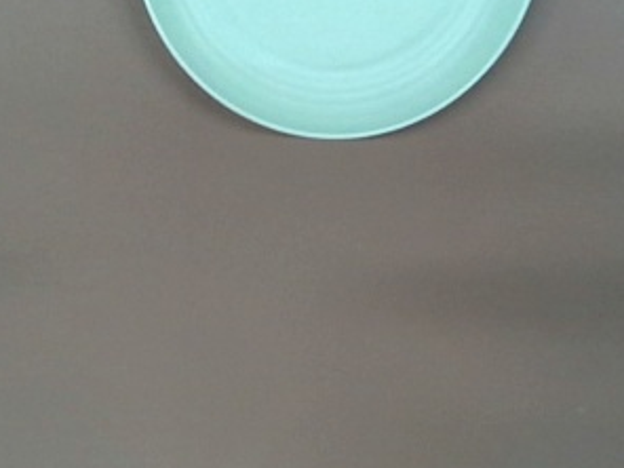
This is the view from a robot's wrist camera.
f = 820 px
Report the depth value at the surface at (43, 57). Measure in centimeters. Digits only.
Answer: 48.9
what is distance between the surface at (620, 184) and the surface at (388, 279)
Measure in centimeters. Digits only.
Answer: 15.7
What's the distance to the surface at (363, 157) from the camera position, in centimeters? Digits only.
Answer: 51.0
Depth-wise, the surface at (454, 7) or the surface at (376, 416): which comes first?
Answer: surface at (454, 7)
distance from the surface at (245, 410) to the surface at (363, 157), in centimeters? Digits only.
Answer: 19.7
